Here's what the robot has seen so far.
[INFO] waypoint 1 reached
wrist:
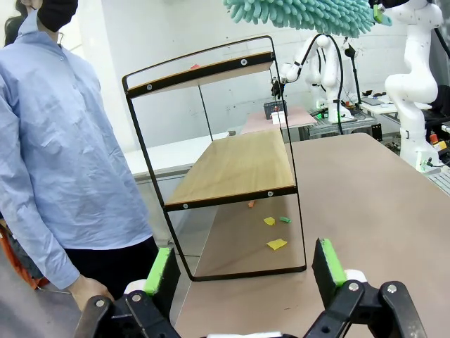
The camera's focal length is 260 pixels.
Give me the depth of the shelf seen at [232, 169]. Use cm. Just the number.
46.0
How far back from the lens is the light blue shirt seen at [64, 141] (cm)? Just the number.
46.6
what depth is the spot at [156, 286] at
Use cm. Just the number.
11.0
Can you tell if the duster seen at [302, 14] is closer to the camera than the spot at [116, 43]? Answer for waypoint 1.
Yes
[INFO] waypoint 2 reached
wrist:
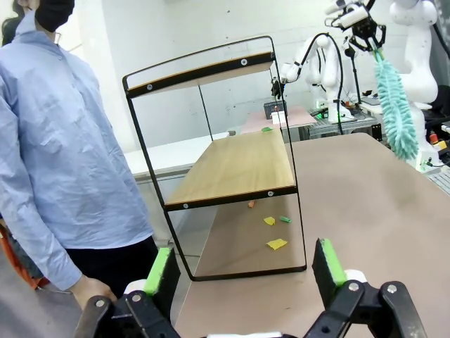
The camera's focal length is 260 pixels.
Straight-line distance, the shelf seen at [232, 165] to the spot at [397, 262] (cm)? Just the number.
35.5
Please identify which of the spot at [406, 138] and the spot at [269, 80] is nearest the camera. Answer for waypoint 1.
spot at [406, 138]
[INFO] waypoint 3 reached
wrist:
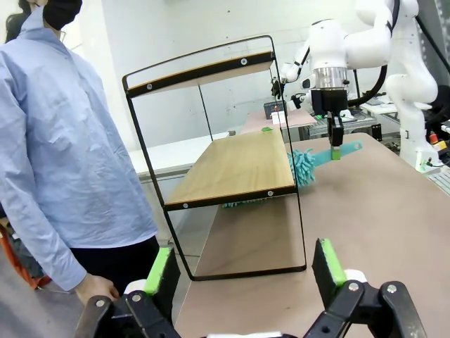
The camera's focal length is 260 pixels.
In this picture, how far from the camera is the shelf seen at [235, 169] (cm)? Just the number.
45.4
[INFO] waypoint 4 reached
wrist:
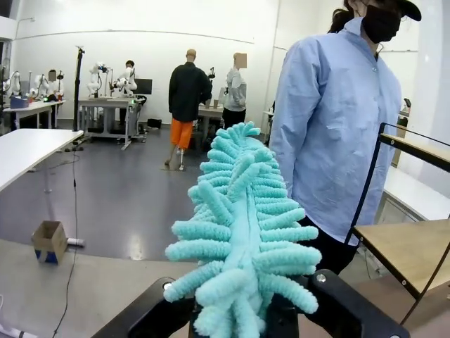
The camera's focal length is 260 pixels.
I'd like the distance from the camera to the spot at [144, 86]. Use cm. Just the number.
461.6
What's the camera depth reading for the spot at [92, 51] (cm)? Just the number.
493.3
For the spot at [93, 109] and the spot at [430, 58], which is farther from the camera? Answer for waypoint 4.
spot at [93, 109]
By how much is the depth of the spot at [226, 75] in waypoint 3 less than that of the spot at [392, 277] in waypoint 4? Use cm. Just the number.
18.8
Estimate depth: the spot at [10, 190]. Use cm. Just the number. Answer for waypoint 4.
230.1
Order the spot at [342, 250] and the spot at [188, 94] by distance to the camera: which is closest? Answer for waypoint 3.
spot at [342, 250]
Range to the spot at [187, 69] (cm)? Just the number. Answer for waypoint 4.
310.3
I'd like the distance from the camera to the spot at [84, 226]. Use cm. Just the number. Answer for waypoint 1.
51.4
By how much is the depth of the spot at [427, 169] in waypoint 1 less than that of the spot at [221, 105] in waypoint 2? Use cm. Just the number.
286.8
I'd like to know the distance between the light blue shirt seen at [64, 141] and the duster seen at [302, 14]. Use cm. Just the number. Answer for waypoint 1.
50.2
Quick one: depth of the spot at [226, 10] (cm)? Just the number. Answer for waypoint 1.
304.6
